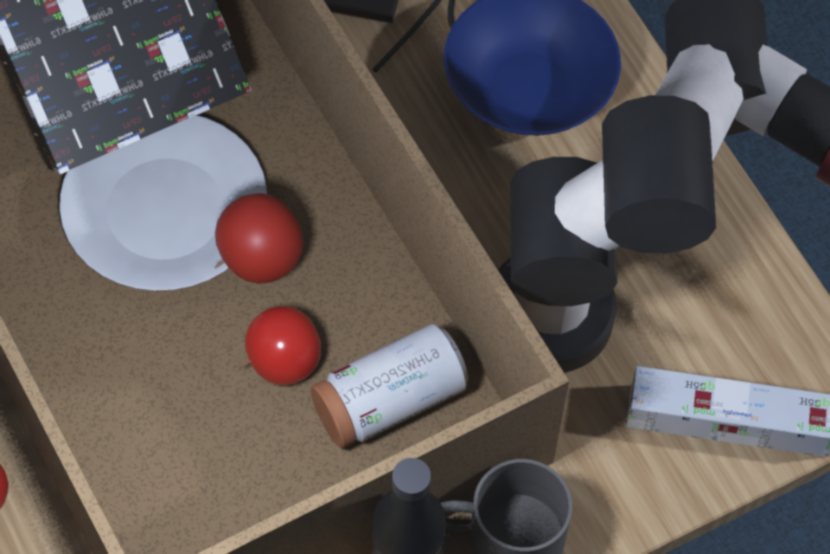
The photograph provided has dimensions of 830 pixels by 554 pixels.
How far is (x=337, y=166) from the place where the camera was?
2103mm

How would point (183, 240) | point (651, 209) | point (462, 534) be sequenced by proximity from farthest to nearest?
1. point (183, 240)
2. point (462, 534)
3. point (651, 209)

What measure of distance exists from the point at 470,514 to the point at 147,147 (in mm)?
481

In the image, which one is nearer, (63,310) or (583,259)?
(583,259)

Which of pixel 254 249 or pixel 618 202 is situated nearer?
pixel 618 202

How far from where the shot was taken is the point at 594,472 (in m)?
1.960

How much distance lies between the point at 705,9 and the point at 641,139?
0.671ft

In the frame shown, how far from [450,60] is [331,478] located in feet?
1.443

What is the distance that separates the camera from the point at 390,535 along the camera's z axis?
176.4cm

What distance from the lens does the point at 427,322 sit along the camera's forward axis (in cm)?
202.5

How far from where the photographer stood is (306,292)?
2.037 metres

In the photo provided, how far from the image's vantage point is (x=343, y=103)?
2041 mm

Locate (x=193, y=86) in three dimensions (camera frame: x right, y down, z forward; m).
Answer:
(-0.207, -0.178, 2.040)

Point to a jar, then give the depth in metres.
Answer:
(390, 385), 1.922 metres

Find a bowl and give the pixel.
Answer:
[532,63]

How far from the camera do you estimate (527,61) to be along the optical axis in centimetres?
216.4

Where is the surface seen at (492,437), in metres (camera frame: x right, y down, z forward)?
(0.065, 0.134, 1.830)

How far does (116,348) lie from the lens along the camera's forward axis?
200.6 cm

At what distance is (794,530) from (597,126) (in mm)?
836
